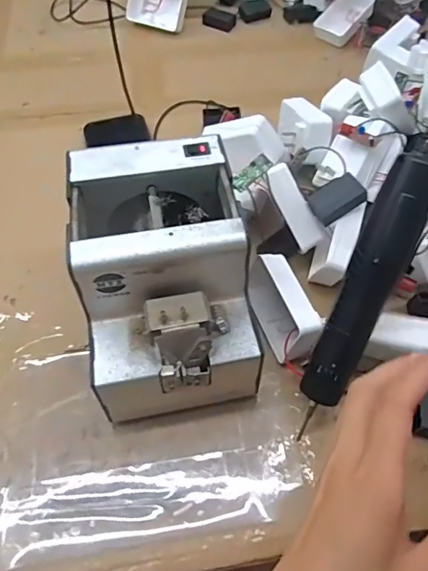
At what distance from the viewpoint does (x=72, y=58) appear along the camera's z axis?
71.2 cm

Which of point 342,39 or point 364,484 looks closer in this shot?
point 364,484

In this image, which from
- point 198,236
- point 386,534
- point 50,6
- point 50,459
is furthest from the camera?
point 50,6

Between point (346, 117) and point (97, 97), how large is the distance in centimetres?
34.7

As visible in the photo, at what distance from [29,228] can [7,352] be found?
0.471 ft

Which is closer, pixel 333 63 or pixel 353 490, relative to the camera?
pixel 353 490

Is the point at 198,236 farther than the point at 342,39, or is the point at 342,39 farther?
the point at 342,39

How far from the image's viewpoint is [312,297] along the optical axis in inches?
18.97

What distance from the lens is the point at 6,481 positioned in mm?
388

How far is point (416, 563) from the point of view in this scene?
22.8 cm

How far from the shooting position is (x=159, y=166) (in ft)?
1.249

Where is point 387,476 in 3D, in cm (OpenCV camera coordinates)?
(8.5, 9.3, 23.6)

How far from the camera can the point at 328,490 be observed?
251 millimetres

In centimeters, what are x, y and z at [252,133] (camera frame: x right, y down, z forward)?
(4.0, -15.4, 48.3)

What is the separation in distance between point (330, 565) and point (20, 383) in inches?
11.94

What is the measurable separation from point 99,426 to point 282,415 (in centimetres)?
15.2

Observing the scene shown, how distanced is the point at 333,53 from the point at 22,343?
607 mm

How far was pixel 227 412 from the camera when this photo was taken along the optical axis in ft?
1.380

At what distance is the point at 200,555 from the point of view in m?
0.365

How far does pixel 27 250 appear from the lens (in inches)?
20.09

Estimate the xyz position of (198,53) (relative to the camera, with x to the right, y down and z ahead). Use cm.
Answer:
(-2.3, -35.7, 73.3)

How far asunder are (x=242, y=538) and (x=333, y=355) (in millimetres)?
150

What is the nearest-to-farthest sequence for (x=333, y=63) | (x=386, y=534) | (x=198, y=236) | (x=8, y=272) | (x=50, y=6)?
(x=386, y=534), (x=198, y=236), (x=8, y=272), (x=333, y=63), (x=50, y=6)
